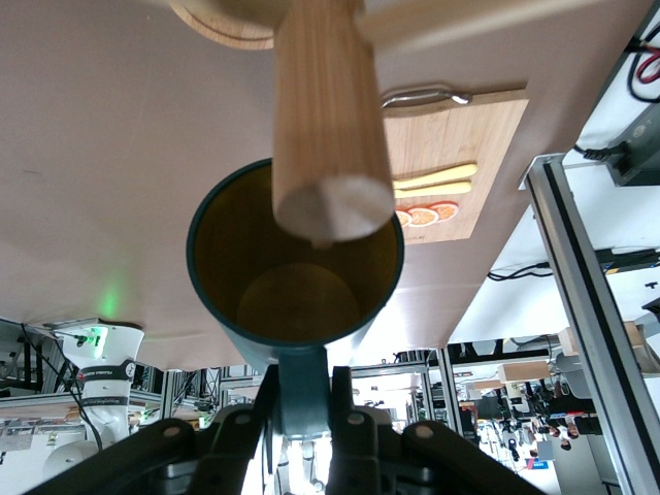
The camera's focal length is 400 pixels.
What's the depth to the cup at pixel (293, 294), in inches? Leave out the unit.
8.2

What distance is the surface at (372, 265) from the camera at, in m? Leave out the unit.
0.179

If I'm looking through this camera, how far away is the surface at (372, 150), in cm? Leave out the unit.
9.1

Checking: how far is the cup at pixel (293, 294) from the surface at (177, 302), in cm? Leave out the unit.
84.7

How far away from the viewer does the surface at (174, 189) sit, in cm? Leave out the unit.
55.3

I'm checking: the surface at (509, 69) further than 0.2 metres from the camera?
yep

